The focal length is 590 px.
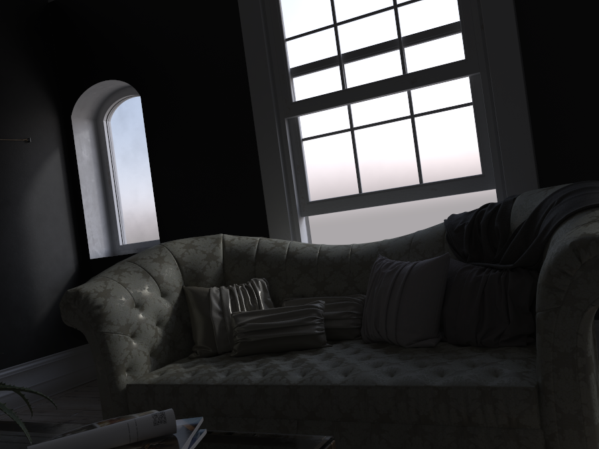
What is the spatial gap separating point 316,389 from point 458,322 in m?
0.76

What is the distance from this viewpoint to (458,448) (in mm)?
2243

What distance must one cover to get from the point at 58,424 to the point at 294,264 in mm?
1935

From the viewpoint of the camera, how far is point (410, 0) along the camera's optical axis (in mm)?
3823

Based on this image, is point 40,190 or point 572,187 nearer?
point 572,187

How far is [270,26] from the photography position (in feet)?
13.9

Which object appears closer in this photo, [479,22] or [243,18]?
[479,22]

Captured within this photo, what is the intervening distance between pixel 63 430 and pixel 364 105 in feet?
9.60

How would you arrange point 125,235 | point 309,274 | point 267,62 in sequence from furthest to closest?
point 125,235 > point 267,62 > point 309,274

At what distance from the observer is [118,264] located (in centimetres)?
349

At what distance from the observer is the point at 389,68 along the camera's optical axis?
391 cm

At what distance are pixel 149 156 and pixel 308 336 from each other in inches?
100

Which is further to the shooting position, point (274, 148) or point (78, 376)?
point (78, 376)

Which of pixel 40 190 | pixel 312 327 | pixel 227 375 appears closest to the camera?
pixel 227 375

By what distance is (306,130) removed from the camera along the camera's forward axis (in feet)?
14.0

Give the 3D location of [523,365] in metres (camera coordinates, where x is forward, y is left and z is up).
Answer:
(2.36, -0.89, -0.56)

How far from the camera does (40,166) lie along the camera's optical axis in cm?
506

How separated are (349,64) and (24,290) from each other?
3.15m

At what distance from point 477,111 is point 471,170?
0.36 meters

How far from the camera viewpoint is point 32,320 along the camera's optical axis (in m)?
4.78

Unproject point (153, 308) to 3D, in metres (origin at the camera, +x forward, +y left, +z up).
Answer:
(3.35, 0.84, -0.48)

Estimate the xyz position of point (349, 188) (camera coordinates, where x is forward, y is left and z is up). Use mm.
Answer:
(4129, -352, 255)

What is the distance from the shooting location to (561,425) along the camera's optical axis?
6.80 ft
